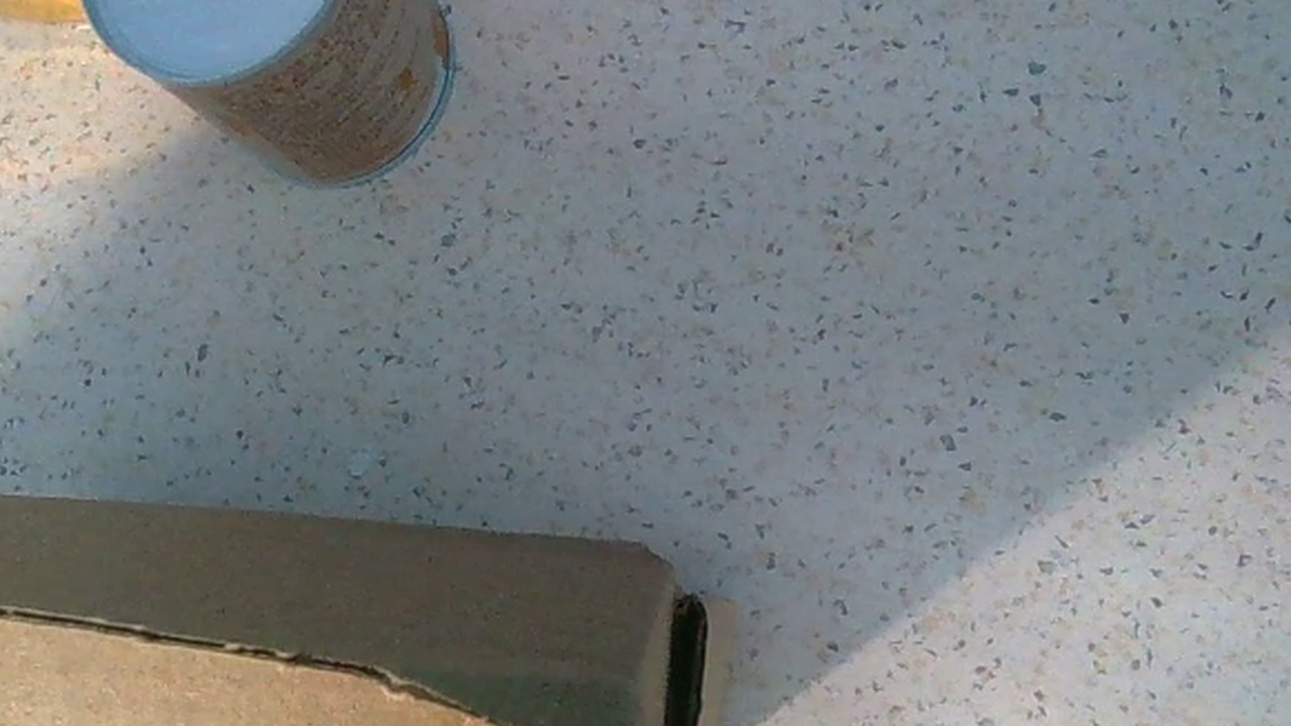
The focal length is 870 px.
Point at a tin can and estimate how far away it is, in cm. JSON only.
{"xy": [278, 43], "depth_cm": 20.5}
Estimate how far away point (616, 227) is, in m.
0.25
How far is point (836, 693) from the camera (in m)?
0.23
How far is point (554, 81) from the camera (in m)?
0.26
